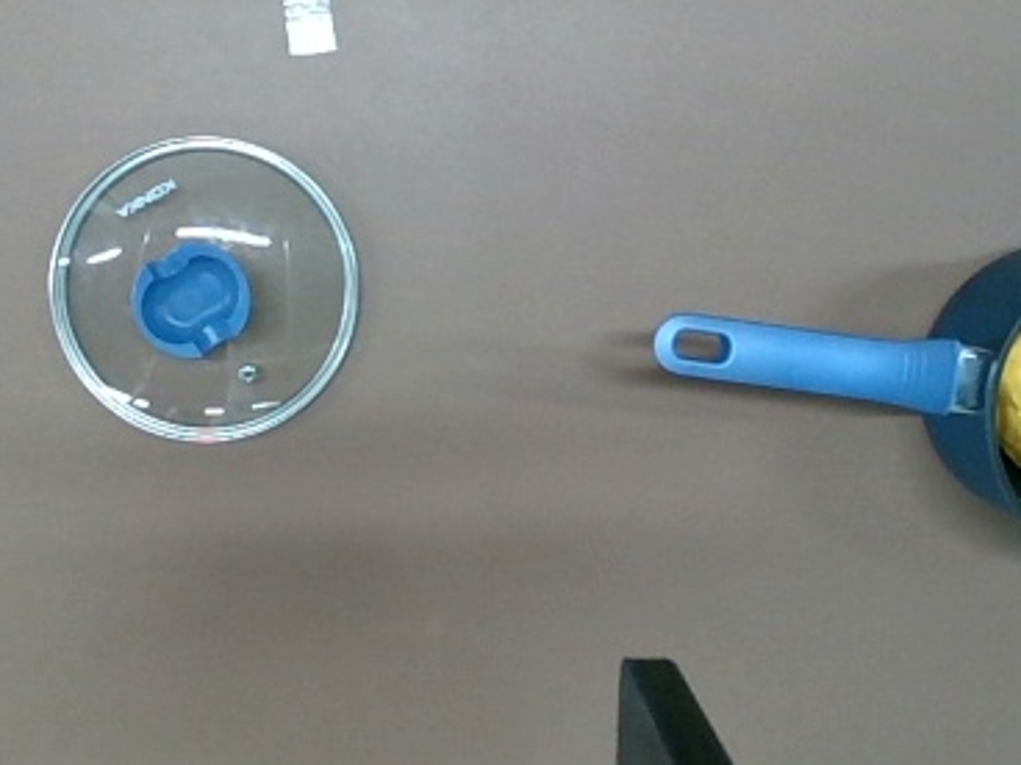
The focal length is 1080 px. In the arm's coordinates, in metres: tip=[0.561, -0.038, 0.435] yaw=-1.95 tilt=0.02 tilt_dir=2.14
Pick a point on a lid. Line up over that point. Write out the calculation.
Lid: at (284, 245)
Where the gripper would land: (368, 298)
Offset right in the picture ~ -0.047 m
Offset up in the picture ~ 0.031 m
Picture right, in the arm's axes = (cos(yaw), sin(yaw)) = (cos(-1.95), sin(-1.95)) = (-0.370, -0.929)
Picture up, in the arm's axes = (-sin(yaw), cos(yaw)) = (0.929, -0.370)
Move = offset right * picture right + offset up * picture up = -0.047 * (-0.370, -0.929) + 0.031 * (0.929, -0.370) = (0.046, 0.032) m
Goal = tip + move = (0.561, -0.038) + (0.046, 0.032) = (0.607, -0.006) m
Length of the move = sqrt(0.046**2 + 0.032**2) = 0.056 m
Lined up before the move (within 0.02 m)? 0.056 >= 0.02, so no
